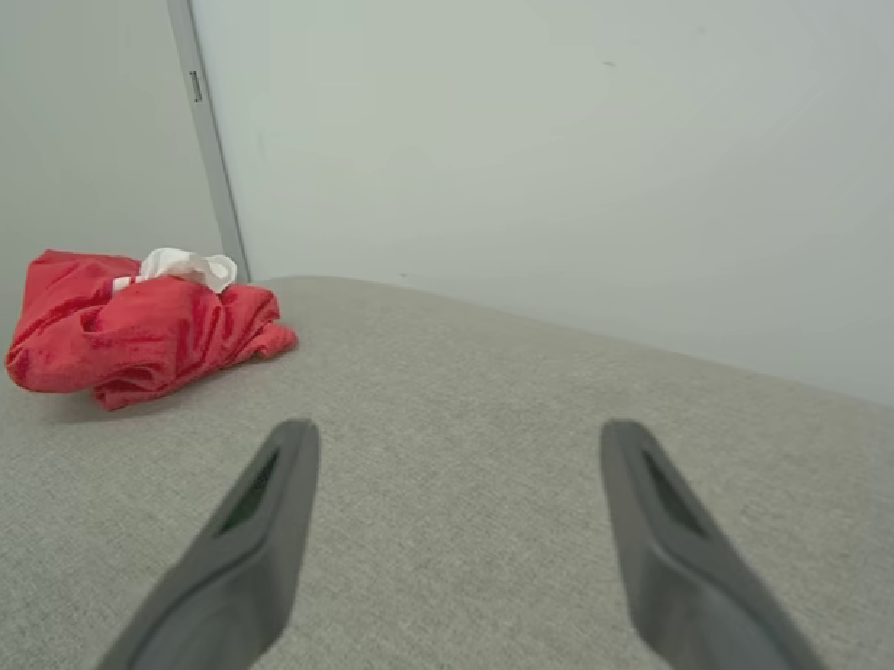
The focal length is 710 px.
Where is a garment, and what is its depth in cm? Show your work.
Pixel: (135, 329)
Edges: (15, 332), (281, 325)
Size in pixels = √((281 − 15)² + (332 − 325)²) = 266 px
Physical size ≈ 15.6 cm
Distance = focal length × physical size / size in pixels = 710 × 15.6 / 266 = 41.6 cm
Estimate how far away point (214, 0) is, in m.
0.868
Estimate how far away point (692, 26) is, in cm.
52.2
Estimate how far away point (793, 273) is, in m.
0.539
